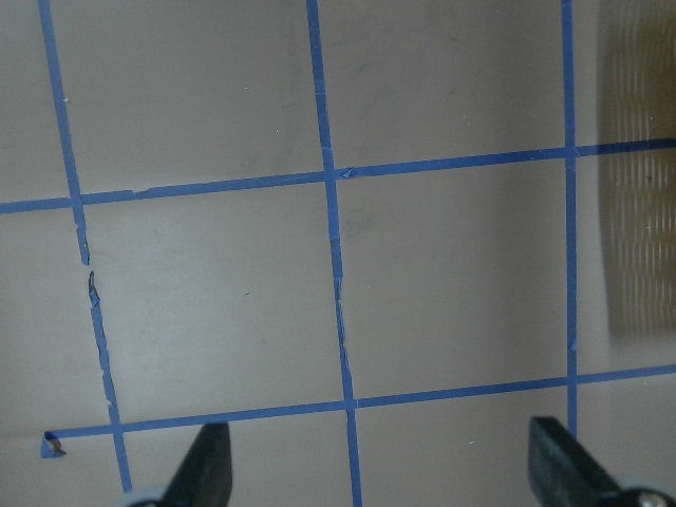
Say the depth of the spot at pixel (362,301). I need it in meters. Depth: 0.499 meters.
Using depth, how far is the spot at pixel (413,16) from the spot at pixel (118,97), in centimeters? approx 28.4 centimeters
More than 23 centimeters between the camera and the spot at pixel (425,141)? Yes
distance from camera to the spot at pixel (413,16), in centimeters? Approximately 45.4 centimeters.
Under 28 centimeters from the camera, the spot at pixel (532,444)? Yes
